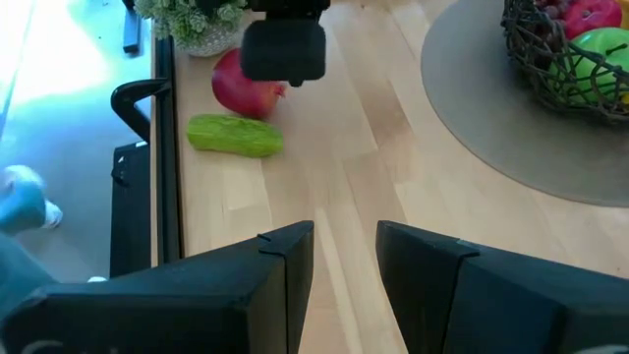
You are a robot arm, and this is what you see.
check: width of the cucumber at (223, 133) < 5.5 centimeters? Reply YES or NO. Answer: YES.
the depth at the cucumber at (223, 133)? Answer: 38 centimeters.
